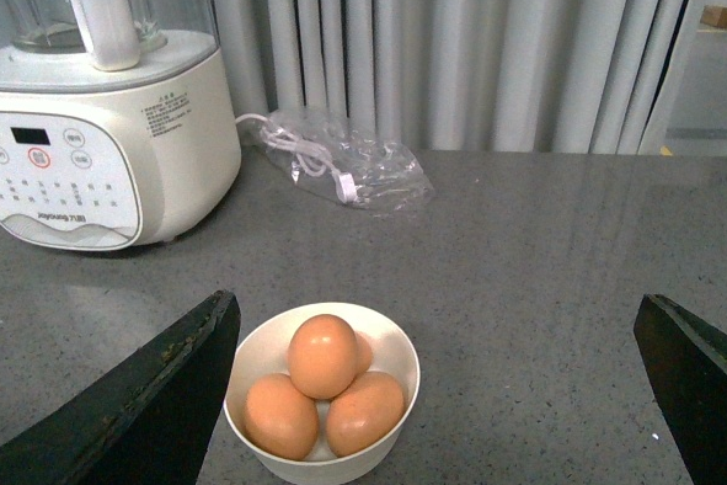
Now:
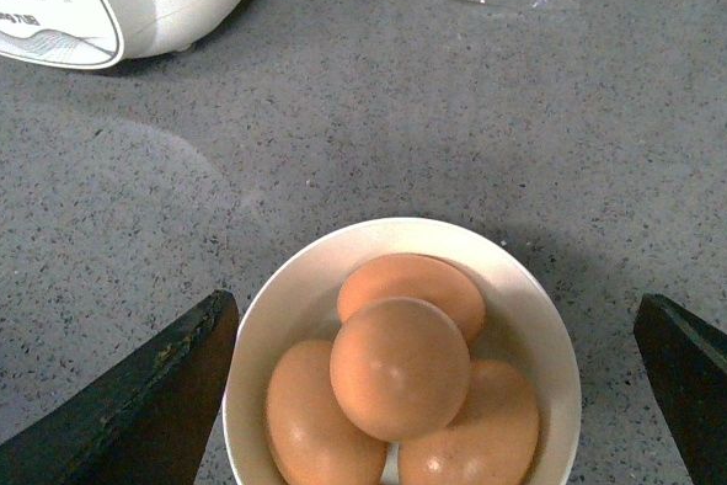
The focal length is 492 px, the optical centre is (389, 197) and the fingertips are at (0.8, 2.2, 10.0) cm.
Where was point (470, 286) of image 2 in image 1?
[362, 338]
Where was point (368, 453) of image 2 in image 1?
[309, 420]
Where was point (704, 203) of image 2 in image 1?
[498, 301]
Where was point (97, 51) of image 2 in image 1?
[120, 236]
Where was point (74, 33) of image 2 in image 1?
[108, 225]
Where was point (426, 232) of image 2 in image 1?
[336, 309]
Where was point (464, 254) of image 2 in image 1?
[359, 322]
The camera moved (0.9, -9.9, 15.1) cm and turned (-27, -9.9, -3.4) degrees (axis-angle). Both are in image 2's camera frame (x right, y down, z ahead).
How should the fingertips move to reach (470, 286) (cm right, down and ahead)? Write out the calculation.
Match in image 1: (362, 338)
Lens distortion: small
With the camera's turn undone = (362, 338) rotated by (27, 9.9, 3.4) degrees = (447, 102)
Shift in y = 102 - 286 = -184 px
Pixels from centre = 102 - 197 = -95 px
Depth = (focal length · move down - pixels from centre · move ahead) / shift = (492 · (-9.9) - (-95) · 15.1) / (-184) = (-4870.8 - (-1434.5)) / (-184) = -3436.3 / (-184) = 18.7 cm
Right of the camera = (x - centre x) · depth / focal length = (470 - 389) · 18.7 / 492 = 3.1 cm
Down from the camera = (y - centre y) · depth / focal length = (286 - 197) · 18.7 / 492 = 3.4 cm
Offset = (right, down, depth) - fingertips = (3.1, 3.4, 18.7) - (0.8, 2.2, 10.0) = (2.3, 1.2, 8.7) cm
Would closing now pinch that exact spot? no
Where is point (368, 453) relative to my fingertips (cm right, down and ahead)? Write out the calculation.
Match in image 1: (309, 420)
Lens distortion: small
With the camera's turn undone = (309, 420) rotated by (27, 9.9, 3.4) degrees = (394, 171)
Shift in y = 171 - 453 = -282 px
Pixels from centre = 171 - 197 = -26 px
Depth = (focal length · move down - pixels from centre · move ahead) / shift = (492 · (-9.9) - (-26) · 15.1) / (-282) = (-4870.8 - (-392.6)) / (-282) = -4478.2 / (-282) = 15.9 cm
Right of the camera = (x - centre x) · depth / focal length = (368 - 389) · 15.9 / 492 = -0.7 cm
Down from the camera = (y - centre y) · depth / focal length = (453 - 197) · 15.9 / 492 = 8.3 cm
Offset = (right, down, depth) - fingertips = (-0.7, 8.3, 15.9) - (0.8, 2.2, 10.0) = (-1.5, 6.1, 5.9) cm
Would closing now pinch that exact spot? no
